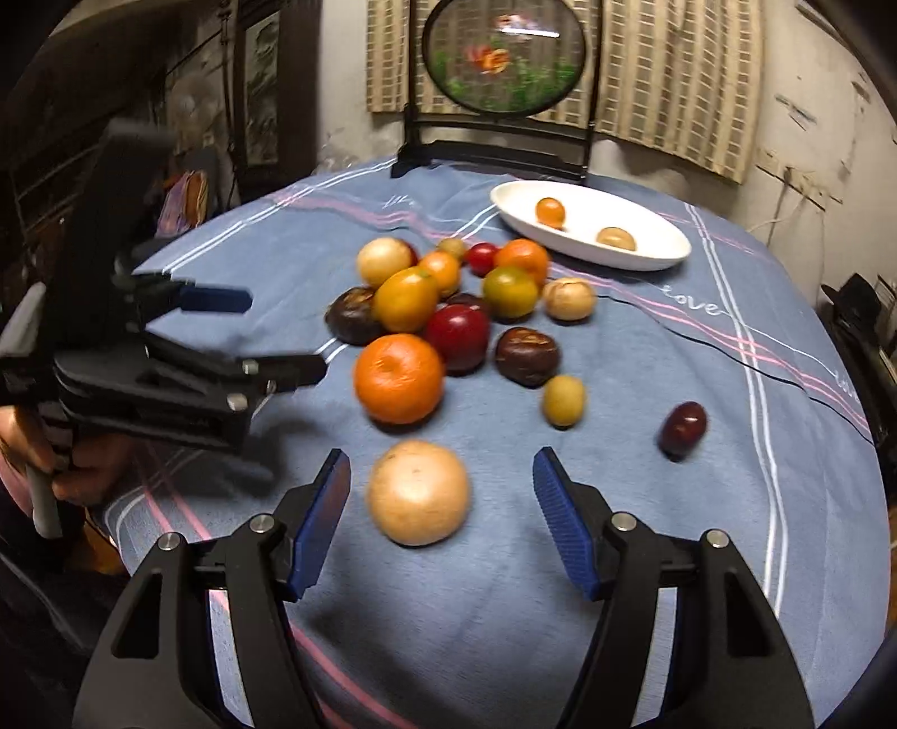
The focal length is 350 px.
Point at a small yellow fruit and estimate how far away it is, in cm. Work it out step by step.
Position in the image: (563, 399)
Edges: (558, 428), (568, 375)
Apparent size = sqrt((568 - 558)**2 + (428 - 375)**2) = 54 px
Physical size ~ 2.9 cm
Distance = focal length * physical size / apparent size = 350 * 2.9 / 54 = 18.8 cm
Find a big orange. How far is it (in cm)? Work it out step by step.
Position in the image: (399, 379)
Edges: (396, 334), (402, 425)
Apparent size = sqrt((402 - 396)**2 + (425 - 334)**2) = 91 px
Physical size ~ 4.5 cm
Distance = focal length * physical size / apparent size = 350 * 4.5 / 91 = 17.3 cm
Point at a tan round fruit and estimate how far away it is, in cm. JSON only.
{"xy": [417, 493], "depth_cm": 12.2}
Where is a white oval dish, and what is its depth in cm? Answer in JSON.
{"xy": [645, 260], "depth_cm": 27.4}
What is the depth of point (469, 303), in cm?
22.6
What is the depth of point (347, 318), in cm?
21.5
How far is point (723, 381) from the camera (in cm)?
19.8
